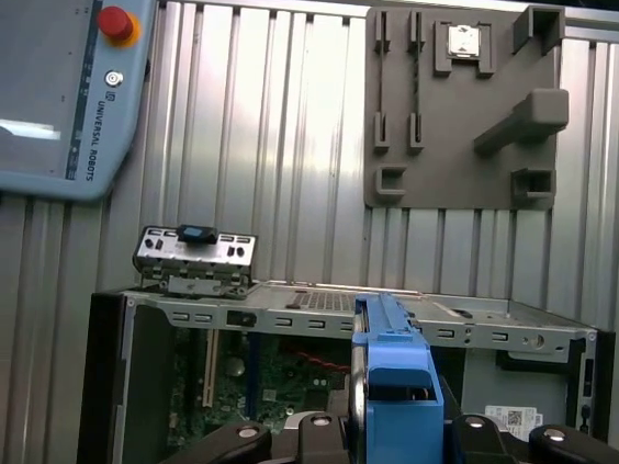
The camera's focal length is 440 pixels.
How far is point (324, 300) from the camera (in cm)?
34.6
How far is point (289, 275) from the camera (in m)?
0.46
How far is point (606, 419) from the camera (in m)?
0.30
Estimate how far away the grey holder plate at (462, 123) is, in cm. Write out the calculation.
True size ≈ 21.1 cm
Opposite edges: (466, 10), (466, 207)
Size in the image = 207 - 10 = 197 px
Depth = focal length · true size / size in the image = 440 · 21.1 / 197 = 47.1 cm
